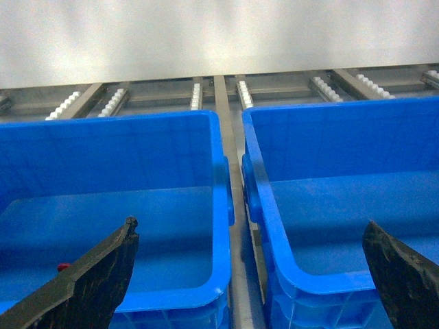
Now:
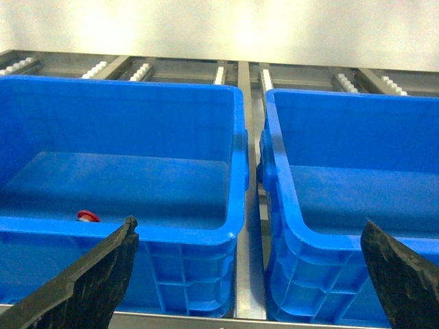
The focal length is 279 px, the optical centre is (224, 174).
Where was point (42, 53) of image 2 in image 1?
[11, 90]
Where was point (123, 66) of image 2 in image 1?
[97, 94]
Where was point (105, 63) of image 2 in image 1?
[78, 93]
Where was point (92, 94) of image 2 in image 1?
[62, 135]
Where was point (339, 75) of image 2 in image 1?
[315, 79]
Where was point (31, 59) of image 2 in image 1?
[1, 97]
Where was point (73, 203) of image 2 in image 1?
[54, 254]
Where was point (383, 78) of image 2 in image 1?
[358, 76]
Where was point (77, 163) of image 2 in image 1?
[55, 208]
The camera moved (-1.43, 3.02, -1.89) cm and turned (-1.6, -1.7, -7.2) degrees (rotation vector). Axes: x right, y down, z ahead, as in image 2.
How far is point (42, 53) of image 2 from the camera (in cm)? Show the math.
In image 1: (11, 90)
Lens distortion: small
Without the rotation = (11, 90) rotated by (1.6, 1.7, 7.2) degrees = (34, 58)
Shift in x = 34 - 42 = -8 px, too small to triangulate
Depth ≈ 103.5 cm
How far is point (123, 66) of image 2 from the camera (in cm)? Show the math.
In image 1: (97, 94)
Lens distortion: small
Without the rotation = (97, 94) rotated by (1.6, 1.7, 7.2) degrees = (117, 72)
Shift in x = 117 - 123 = -6 px, too small to triangulate
Depth ≈ 96.8 cm
